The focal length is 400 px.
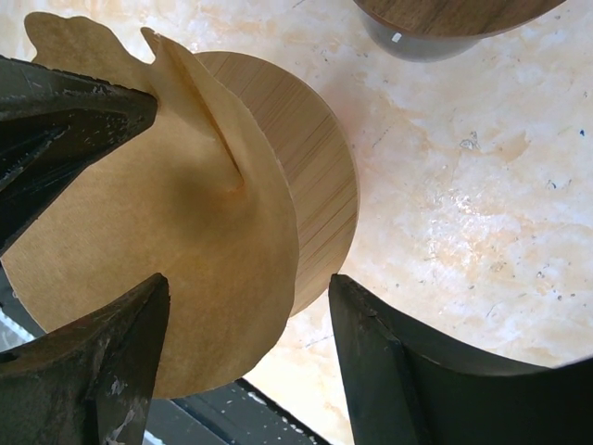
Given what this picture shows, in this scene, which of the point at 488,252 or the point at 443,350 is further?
the point at 488,252

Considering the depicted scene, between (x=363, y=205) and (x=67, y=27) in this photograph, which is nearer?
(x=67, y=27)

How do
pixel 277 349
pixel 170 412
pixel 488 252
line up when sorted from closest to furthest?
1. pixel 488 252
2. pixel 277 349
3. pixel 170 412

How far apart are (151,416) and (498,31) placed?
41.9 centimetres

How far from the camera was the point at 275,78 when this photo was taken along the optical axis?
15.1cm

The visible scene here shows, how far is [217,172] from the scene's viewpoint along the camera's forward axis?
0.154 meters

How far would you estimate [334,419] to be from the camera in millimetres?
350

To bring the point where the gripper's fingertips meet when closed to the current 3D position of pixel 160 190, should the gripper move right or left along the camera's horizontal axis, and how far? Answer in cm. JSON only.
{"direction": "left", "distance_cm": 3.7}

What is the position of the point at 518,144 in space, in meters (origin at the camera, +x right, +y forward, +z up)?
(0.141, 0.268, 0.050)

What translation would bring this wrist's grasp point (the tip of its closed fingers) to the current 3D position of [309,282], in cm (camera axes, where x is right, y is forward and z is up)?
(2.2, 1.9, -0.3)

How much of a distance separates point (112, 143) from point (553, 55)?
0.857ft

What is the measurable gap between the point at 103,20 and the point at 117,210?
0.765 feet

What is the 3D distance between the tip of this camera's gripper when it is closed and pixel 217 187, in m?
0.039

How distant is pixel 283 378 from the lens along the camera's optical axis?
352mm

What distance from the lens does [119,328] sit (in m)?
0.091

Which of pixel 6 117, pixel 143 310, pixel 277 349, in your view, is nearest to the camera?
pixel 6 117

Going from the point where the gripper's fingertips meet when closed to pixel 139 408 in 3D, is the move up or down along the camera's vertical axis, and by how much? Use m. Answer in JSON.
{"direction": "down", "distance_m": 0.030}

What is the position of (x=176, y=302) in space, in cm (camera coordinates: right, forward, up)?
(-4.5, 14.8, -3.0)

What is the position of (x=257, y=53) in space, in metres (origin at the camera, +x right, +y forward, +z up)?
(-0.029, 0.288, 0.122)

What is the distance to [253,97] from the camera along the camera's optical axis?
154 millimetres

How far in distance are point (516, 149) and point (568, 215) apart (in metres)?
0.054

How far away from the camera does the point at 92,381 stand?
7.4 cm

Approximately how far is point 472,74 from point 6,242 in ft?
0.882

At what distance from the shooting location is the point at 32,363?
64 millimetres

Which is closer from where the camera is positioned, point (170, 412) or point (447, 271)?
point (447, 271)

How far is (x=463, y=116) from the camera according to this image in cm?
27.1

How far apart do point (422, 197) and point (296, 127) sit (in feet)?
0.534
